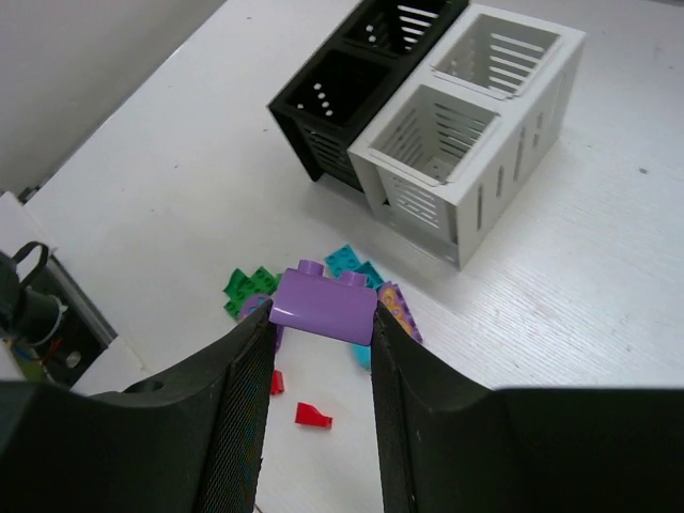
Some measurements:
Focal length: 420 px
1. In this image, which is closer: the spot at pixel [442, 341] or the spot at pixel [387, 165]?
spot at pixel [387, 165]
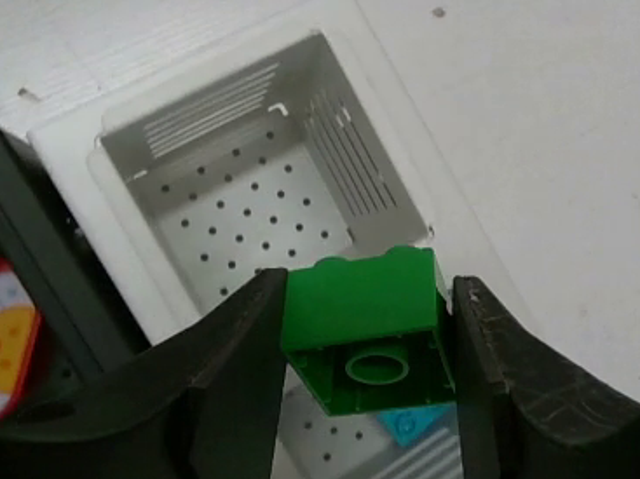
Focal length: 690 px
2. In this image, which is closer: the spot at pixel [234, 148] or the spot at pixel [333, 65]?
spot at pixel [333, 65]
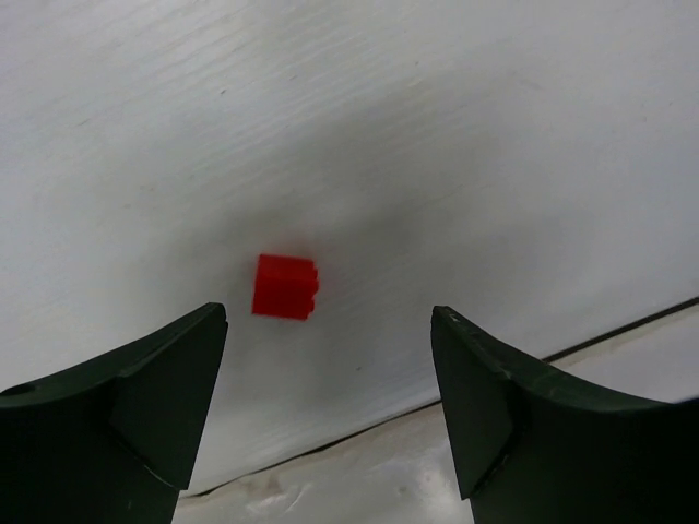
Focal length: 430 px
3. In this image, which is closer: the spot at pixel [518, 452] or the spot at pixel [24, 150]?
spot at pixel [518, 452]
